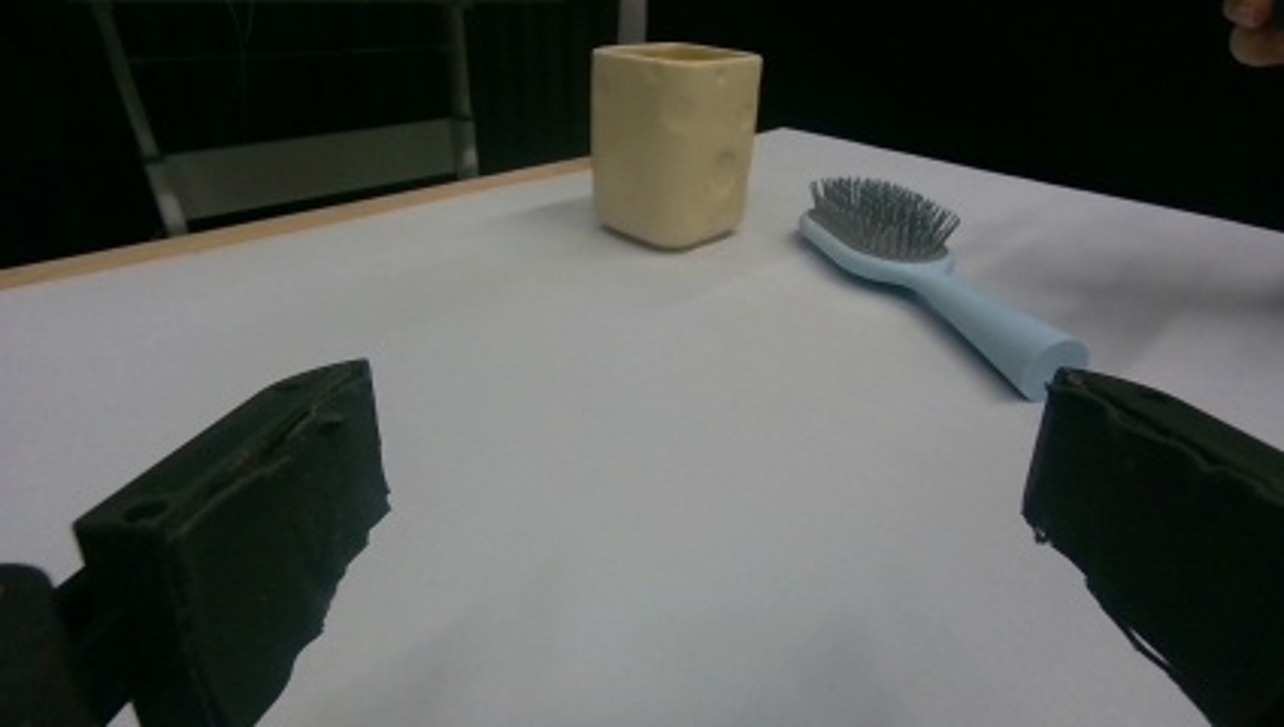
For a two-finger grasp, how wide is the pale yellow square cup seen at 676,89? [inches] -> It's about 3.9 inches across.
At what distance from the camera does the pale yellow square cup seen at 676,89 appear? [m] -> I'd say 0.364 meters.
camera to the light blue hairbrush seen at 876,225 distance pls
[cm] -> Depth: 38.6 centimeters.
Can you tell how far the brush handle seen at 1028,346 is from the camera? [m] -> Depth: 0.281 meters.
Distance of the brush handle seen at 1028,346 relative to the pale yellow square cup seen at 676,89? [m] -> roughly 0.223 meters
